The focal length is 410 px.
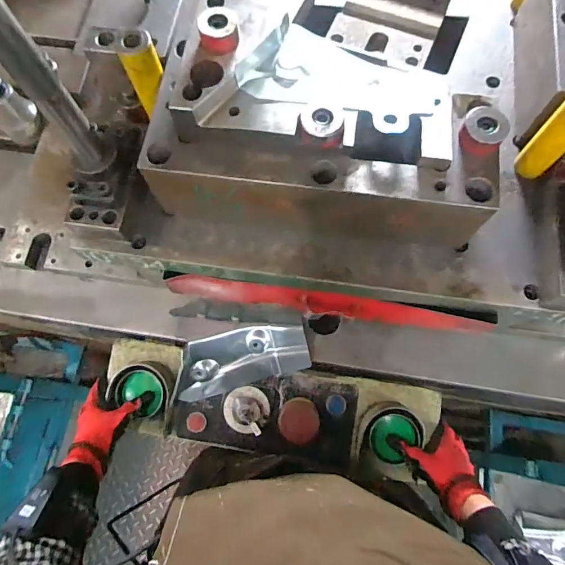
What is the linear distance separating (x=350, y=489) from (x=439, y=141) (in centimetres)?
35.1

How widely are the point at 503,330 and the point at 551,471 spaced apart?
37.0 cm

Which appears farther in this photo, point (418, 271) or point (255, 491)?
point (418, 271)

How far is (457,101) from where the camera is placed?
0.455 meters

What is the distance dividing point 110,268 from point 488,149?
1.755 ft

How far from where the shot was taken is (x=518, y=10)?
605 millimetres

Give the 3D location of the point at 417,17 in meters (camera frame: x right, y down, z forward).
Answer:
(0.224, -0.440, 0.688)

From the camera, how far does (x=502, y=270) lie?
0.506 meters

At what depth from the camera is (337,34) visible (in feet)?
2.269

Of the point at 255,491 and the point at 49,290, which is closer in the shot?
the point at 255,491

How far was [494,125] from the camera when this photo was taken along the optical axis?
1.381ft

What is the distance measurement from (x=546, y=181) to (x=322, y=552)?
1.618 feet

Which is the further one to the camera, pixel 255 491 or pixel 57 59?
pixel 57 59

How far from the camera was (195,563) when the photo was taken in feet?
0.853

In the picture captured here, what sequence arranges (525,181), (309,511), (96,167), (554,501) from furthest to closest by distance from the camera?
(554,501) > (525,181) > (96,167) > (309,511)

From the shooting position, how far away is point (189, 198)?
20.20 inches

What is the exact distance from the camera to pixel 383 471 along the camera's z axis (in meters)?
0.615

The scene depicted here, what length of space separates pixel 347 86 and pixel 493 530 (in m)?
0.507

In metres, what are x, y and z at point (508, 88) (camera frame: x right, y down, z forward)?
(0.318, -0.273, 0.583)

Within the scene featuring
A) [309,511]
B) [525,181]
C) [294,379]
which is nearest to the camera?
[309,511]

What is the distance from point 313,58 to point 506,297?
0.361 meters

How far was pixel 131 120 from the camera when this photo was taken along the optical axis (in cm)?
53.8

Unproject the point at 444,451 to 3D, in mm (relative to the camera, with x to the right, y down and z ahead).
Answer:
(210, 219, 538)
